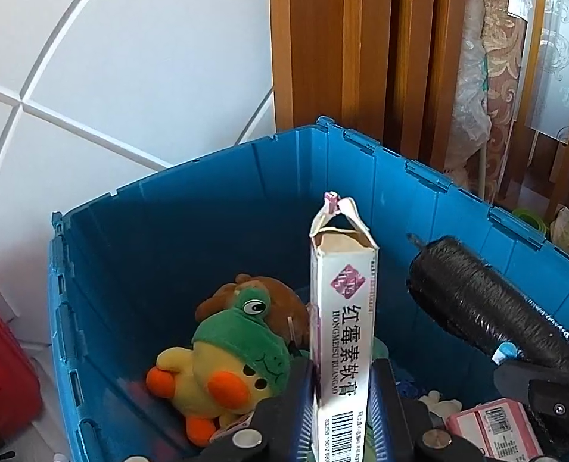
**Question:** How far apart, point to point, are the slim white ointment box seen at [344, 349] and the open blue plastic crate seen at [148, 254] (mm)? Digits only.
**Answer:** 444

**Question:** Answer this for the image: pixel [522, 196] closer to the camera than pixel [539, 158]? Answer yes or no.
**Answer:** Yes

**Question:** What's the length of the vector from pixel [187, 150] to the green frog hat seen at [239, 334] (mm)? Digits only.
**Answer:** 429

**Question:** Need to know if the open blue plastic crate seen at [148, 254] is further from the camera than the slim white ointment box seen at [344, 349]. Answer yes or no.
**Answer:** Yes

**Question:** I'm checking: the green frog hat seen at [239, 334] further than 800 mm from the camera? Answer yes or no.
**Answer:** No

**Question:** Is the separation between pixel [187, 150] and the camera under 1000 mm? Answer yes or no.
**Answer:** Yes

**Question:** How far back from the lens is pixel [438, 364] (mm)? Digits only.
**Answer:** 446

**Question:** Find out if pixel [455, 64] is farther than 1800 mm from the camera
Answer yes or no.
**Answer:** No

